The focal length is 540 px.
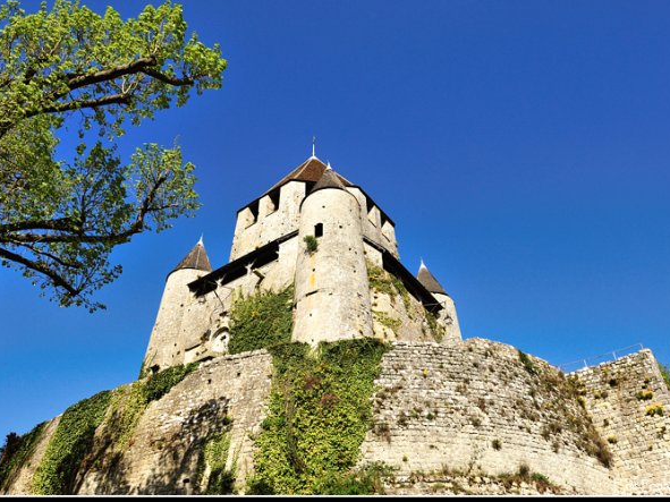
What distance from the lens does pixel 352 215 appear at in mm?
21779

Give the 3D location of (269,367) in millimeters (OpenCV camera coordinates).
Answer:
(-2040, 3611, 16856)

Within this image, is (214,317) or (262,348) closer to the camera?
(262,348)

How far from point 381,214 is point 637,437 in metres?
18.3

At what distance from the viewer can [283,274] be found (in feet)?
76.5

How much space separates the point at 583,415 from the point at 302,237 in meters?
11.5

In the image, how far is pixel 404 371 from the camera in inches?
620

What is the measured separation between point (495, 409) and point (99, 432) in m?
13.1

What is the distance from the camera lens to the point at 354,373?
51.5 ft

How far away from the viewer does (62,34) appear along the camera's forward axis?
11529 mm

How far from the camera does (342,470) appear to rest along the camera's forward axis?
1370cm

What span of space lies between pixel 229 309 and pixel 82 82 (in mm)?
14213

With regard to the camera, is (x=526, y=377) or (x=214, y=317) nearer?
(x=526, y=377)

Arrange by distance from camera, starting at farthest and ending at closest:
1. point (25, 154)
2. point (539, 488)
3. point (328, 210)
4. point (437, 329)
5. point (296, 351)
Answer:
1. point (437, 329)
2. point (328, 210)
3. point (296, 351)
4. point (539, 488)
5. point (25, 154)

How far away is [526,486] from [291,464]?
5951 millimetres

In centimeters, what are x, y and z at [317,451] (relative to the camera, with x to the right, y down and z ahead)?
(-44, 513, 1405)

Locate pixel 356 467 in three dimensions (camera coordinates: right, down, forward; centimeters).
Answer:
(53, 538, 1371)

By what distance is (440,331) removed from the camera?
86.1ft

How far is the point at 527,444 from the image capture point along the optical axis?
14869 mm

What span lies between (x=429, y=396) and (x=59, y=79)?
1210cm

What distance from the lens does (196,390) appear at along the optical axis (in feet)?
57.3

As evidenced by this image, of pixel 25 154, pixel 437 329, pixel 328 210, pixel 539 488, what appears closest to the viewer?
pixel 25 154

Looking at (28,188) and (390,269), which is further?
(390,269)
